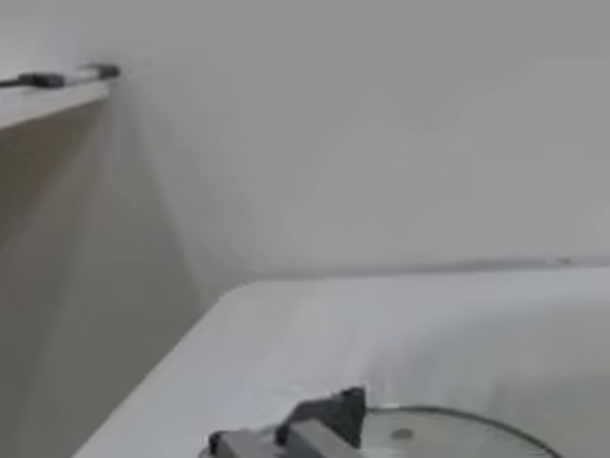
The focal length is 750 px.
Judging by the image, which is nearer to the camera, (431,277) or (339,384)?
(339,384)

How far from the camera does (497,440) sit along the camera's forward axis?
17.47 inches

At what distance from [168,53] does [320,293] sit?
0.865 ft

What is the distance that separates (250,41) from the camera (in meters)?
0.71

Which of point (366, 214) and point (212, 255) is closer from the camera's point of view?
point (366, 214)

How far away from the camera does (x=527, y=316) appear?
60.1 centimetres

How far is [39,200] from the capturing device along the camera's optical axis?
0.83m

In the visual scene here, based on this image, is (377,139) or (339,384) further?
(377,139)

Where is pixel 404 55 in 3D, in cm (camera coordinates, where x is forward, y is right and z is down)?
(66.7, 9.0, -15.6)

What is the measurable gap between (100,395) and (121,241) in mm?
191

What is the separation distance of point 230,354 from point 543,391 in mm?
261

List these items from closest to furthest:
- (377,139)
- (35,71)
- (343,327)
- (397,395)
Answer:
1. (397,395)
2. (343,327)
3. (377,139)
4. (35,71)

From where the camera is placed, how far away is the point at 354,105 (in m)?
0.70

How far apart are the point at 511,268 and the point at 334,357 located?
0.685 feet

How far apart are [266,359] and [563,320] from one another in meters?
0.24

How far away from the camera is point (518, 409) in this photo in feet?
1.58

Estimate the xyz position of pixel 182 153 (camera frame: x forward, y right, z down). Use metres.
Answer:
(0.766, -0.113, -0.073)

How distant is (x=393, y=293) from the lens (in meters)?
0.69

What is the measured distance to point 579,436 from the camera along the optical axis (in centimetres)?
43.9

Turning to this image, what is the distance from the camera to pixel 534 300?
24.63 inches

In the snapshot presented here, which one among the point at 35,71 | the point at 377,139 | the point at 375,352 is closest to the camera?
the point at 375,352

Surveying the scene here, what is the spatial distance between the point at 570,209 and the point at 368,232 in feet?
0.65

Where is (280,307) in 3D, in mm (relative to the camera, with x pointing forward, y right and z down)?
(704, -20, 71)
